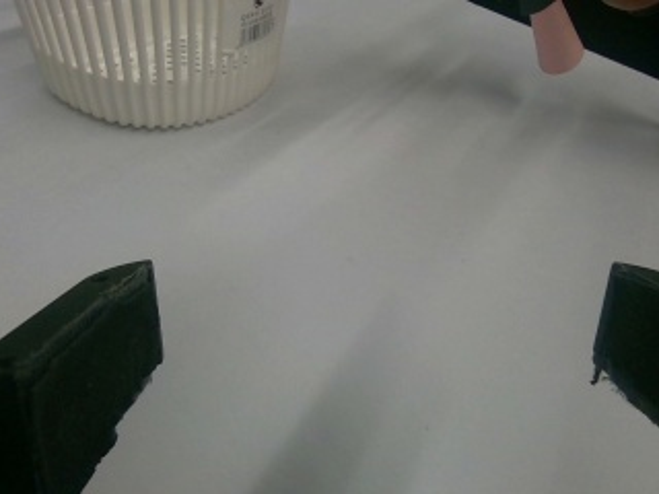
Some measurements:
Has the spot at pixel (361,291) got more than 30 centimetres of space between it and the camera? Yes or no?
no
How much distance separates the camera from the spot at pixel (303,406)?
The spot at pixel (303,406) sits about 17.3 centimetres away.
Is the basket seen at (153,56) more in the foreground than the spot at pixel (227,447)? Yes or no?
no
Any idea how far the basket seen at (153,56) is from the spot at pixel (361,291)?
Roughly 15.5 centimetres in a straight line.
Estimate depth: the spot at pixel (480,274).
That's 23.8 centimetres.
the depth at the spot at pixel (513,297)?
Roughly 23.2 centimetres from the viewpoint.
